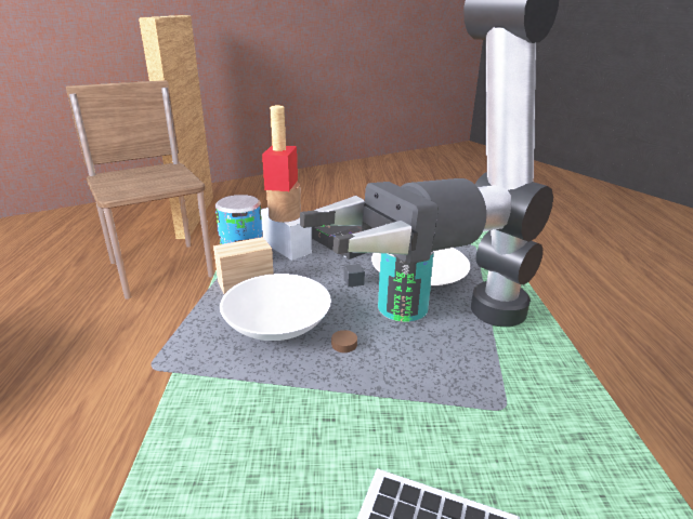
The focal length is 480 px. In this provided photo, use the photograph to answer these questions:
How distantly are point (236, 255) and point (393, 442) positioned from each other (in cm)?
37.0

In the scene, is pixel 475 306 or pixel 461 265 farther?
pixel 461 265

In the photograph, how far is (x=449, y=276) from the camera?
79.2cm

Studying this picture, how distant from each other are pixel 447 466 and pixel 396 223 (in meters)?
0.252

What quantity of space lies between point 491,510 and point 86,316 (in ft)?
6.582

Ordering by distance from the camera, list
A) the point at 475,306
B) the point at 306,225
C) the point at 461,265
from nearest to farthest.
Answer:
1. the point at 306,225
2. the point at 475,306
3. the point at 461,265

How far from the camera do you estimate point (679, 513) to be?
433 millimetres

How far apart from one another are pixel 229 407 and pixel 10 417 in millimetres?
1390

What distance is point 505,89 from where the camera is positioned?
47.2 centimetres

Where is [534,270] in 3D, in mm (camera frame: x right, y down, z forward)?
(260, 16, 663)

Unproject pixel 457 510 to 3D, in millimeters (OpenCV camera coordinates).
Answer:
(96, 218, 414)

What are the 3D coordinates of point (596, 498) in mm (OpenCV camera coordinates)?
(232, 223, 445)

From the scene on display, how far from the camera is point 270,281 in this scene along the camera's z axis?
726mm

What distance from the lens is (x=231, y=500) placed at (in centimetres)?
43.9

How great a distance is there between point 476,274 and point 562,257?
77.21 inches

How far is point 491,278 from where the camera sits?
0.677m

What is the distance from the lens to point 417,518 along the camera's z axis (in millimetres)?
407

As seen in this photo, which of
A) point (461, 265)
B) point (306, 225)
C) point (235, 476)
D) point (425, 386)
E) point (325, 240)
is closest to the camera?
point (306, 225)

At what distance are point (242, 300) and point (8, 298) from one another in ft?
6.431

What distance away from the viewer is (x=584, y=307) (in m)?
2.123

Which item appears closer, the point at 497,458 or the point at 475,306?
the point at 497,458

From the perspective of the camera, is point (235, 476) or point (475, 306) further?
point (475, 306)

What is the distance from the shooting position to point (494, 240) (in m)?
0.641
